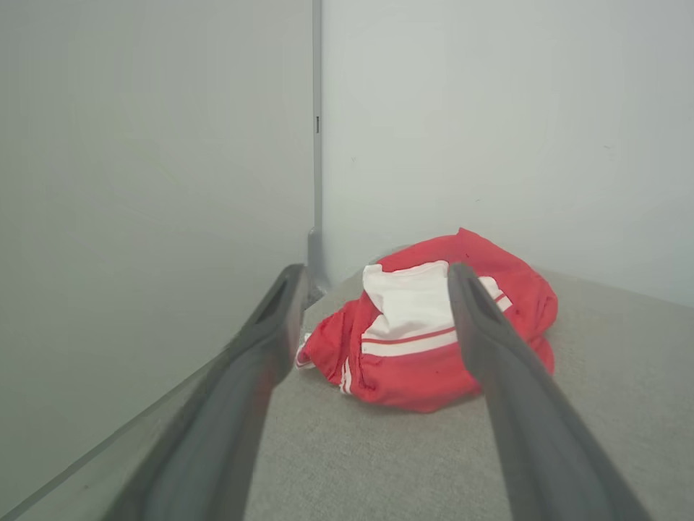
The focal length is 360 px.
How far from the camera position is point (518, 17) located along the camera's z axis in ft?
1.758

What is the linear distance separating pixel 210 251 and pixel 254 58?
0.360 metres

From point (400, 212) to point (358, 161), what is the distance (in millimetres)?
156

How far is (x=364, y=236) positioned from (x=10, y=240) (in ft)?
2.073

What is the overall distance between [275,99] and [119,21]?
0.290 meters

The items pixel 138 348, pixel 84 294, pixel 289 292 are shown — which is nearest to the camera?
pixel 289 292

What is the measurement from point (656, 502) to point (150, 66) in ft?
2.320

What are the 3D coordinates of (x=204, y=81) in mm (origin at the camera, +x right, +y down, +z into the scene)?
(-228, -287, 577)

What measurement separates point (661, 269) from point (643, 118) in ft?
0.848

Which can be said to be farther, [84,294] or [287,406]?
[84,294]

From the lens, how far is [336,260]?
982mm

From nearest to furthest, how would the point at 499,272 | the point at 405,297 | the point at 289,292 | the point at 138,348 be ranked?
1. the point at 289,292
2. the point at 405,297
3. the point at 499,272
4. the point at 138,348

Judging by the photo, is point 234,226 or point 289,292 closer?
point 289,292

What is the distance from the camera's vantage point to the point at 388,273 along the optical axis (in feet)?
1.203

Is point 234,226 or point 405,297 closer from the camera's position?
point 405,297

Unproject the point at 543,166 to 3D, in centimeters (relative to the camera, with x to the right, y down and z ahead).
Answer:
(35.3, -17.0, 59.6)

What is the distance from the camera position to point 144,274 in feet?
1.962

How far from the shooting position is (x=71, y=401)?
1.823ft

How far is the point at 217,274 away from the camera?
72.0 cm

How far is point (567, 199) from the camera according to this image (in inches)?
23.24

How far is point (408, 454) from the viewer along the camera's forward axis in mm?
253

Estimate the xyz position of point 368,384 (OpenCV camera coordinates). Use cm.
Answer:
(1.6, 9.7, 27.9)

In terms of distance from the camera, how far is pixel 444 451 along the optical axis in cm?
25.0
